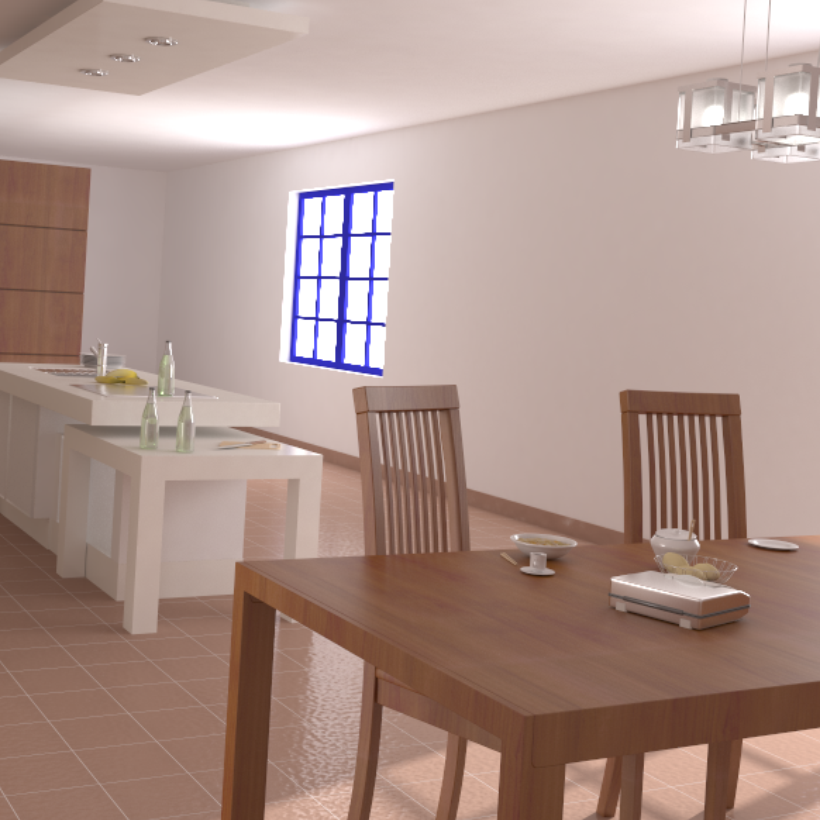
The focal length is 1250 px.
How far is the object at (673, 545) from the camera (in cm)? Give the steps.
Opposite edges: (650, 545), (700, 545)
True span ≈ 10.0 cm
Span in pixels = 700 - 650 = 50 px
Distance = focal length * true span / span in pixels = 1250 * 10.0 / 50 = 250.0 cm
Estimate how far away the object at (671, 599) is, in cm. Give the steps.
Opposite edges: (610, 581), (744, 614)
True span ≈ 24.0 cm
Span in pixels = sqrt((744 - 610)^2 + (614 - 581)^2) = 138 px
Distance = focal length * true span / span in pixels = 1250 * 24.0 / 138 = 217.4 cm
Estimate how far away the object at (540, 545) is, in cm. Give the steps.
Opposite edges: (510, 539), (577, 544)
True span ≈ 13.8 cm
Span in pixels = sqrt((577 - 510)^2 + (544 - 539)^2) = 67 px
Distance = focal length * true span / span in pixels = 1250 * 13.8 / 67 = 257.5 cm
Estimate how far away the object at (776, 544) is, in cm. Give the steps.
Opposite edges: (747, 542), (799, 546)
True span ≈ 11.8 cm
Span in pixels = sqrt((799 - 747)^2 + (546 - 542)^2) = 52 px
Distance = focal length * true span / span in pixels = 1250 * 11.8 / 52 = 283.7 cm
